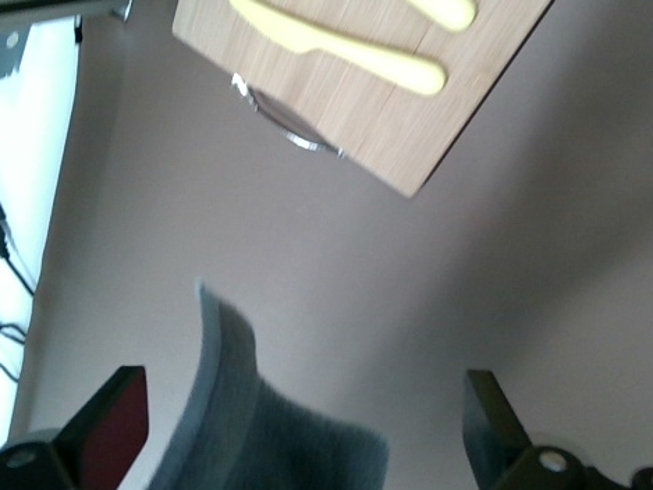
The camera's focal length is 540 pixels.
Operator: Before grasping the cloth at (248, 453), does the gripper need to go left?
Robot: yes
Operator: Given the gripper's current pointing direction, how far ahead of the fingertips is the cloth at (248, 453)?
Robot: About 1.7cm along the axis.
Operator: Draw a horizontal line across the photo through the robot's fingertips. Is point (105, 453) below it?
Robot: Yes.
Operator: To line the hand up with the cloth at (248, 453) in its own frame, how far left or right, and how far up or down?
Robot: Go 2.3cm left and 3.5cm down.
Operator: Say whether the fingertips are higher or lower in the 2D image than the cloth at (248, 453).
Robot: In the 2D image, the fingertips appear higher than the cloth at (248, 453).
